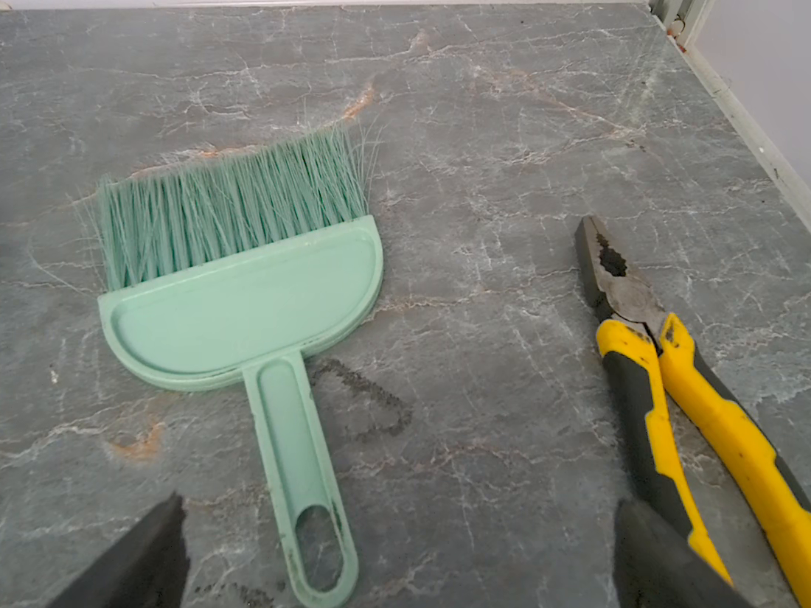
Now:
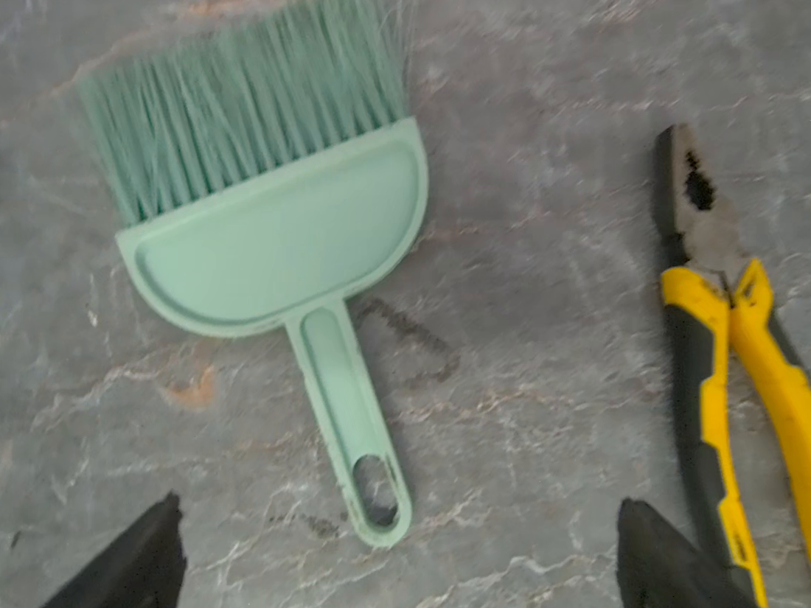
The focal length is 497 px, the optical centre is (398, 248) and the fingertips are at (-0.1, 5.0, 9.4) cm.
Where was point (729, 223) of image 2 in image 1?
[644, 286]
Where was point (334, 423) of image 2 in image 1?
[281, 473]
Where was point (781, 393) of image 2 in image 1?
[726, 429]
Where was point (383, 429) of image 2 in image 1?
[333, 480]
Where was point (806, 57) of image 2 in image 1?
[684, 187]
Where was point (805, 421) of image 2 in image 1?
[755, 454]
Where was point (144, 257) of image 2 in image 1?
[120, 317]
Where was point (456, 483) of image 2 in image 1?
[409, 544]
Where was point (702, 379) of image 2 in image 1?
[645, 412]
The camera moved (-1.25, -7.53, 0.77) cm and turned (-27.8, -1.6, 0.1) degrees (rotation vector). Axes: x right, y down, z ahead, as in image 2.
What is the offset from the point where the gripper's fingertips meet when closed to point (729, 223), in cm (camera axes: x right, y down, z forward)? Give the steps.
Match in image 1: (644, 286)
Lens distortion: small
With the camera's turn undone = (644, 286) rotated by (27.8, 1.6, -0.1) degrees = (684, 31)
Parallax in y = 31 − 223 = -192 px
Pixels from centre = 31 − 248 = -217 px
Depth = (focal length × move down − pixels from centre × move ahead) ÷ parallax = (497 × (-7.53) − (-217) × 0.77) ÷ (-192) = (-3742.41 − (-167.09)) ÷ (-192) = -3575.32 ÷ (-192) = 18.6 cm
Right of the camera = (x − centre x) × depth ÷ focal length = (729 − 398) × 18.6 ÷ 497 = 12.4 cm
Down from the camera = (y − centre y) × depth ÷ focal length = (223 − 248) × 18.6 ÷ 497 = -0.9 cm
Offset = (right, down, depth) − fingertips = (12.4, -0.9, 18.6) − (-0.1, 5.0, 9.4) = (12.5, -5.9, 9.2) cm
Would closing now pinch that exact spot? no
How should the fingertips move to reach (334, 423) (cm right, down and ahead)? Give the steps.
Match in image 1: (281, 473)
Lens distortion: small
With the camera's turn undone = (281, 473) rotated by (27.8, 1.6, -0.1) degrees = (305, 218)
Parallax in y = 218 − 423 = -205 px
Pixels from centre = 218 − 248 = -30 px
Depth = (focal length × move down − pixels from centre × move ahead) ÷ parallax = (497 × (-7.53) − (-30) × 0.77) ÷ (-205) = (-3742.41 − (-23.1)) ÷ (-205) = -3719.31 ÷ (-205) = 18.1 cm
Right of the camera ≈ -2.4 cm
Down from the camera ≈ 6.0 cm
Offset = (right, down, depth) − fingertips = (-2.4, 6.0, 18.1) − (-0.1, 5.0, 9.4) = (-2.3, 1.0, 8.7) cm
Would closing now pinch that exact spot? no
